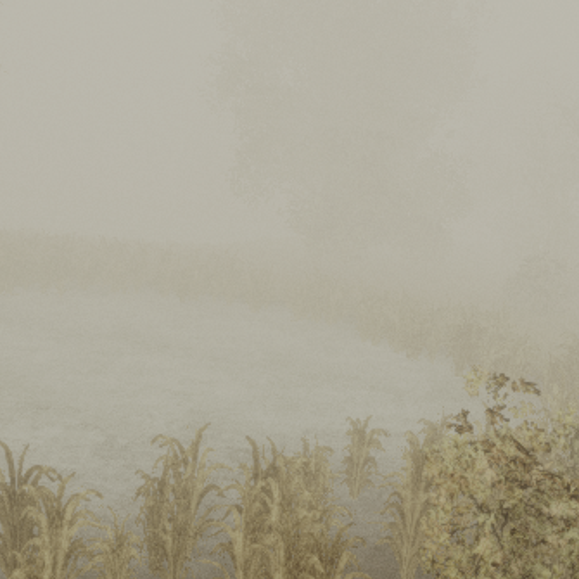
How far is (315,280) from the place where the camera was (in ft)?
69.6

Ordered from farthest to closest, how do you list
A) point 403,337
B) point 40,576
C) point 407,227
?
point 407,227 > point 403,337 > point 40,576

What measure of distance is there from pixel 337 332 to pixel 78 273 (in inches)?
422

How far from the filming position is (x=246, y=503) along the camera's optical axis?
20.2 ft

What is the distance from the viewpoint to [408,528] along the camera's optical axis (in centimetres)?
720

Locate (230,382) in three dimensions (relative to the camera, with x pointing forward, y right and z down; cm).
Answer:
(1445, -146, 243)

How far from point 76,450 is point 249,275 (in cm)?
1295

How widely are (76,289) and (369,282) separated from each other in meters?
14.7

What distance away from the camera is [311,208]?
29.4m

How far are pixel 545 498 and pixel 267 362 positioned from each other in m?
11.6

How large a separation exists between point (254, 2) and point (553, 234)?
22.0 meters

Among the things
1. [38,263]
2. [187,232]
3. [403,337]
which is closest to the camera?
[403,337]

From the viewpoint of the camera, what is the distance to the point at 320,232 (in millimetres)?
30136

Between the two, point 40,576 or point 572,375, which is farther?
point 572,375

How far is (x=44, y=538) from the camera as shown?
5.58 meters

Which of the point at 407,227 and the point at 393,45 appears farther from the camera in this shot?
the point at 407,227

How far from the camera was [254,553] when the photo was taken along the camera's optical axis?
6.19 metres

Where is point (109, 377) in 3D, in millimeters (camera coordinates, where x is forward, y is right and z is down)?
(14083, -4363, 2192)

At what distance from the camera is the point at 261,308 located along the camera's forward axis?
2292cm

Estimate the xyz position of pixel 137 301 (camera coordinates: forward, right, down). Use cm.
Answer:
(2205, -576, 49)

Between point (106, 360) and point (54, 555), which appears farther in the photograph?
point (106, 360)

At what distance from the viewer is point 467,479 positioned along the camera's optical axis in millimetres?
5076
